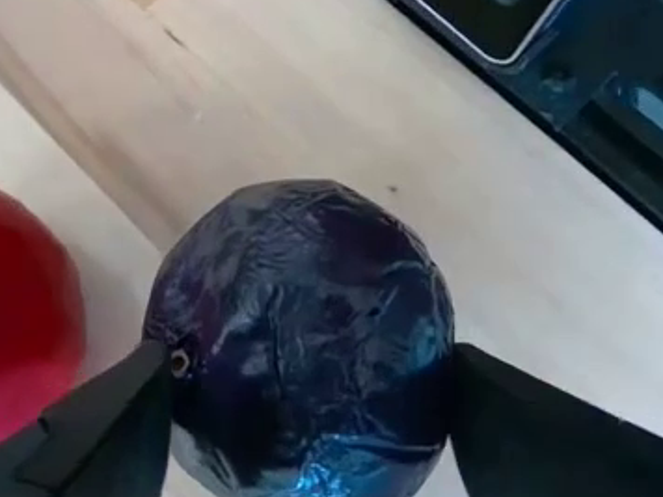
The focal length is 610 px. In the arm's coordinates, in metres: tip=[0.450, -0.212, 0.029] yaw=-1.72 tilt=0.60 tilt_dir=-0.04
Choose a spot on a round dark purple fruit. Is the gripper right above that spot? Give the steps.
Round dark purple fruit: at (304, 352)
Going straight down, the gripper lands at: (320, 372)
Error right in the picture ≈ -0.002 m
Error up in the picture ≈ 0.002 m
Picture right, in the arm's axes = (cos(yaw), sin(yaw)) = (cos(-1.72), sin(-1.72)) = (-0.149, -0.989)
Picture up, in the arm's axes = (-sin(yaw), cos(yaw)) = (0.989, -0.149)
Move = error right · picture right + error up · picture up = -0.002 · (-0.149, -0.989) + 0.002 · (0.989, -0.149) = (0.002, 0.002) m
New position = tip + move = (0.450, -0.212) + (0.002, 0.002) = (0.452, -0.210) m
Distance to move = √(0.002² + 0.002²) = 0.003 m
Lined up (within 0.02 m)? 0.003 < 0.02, so yes
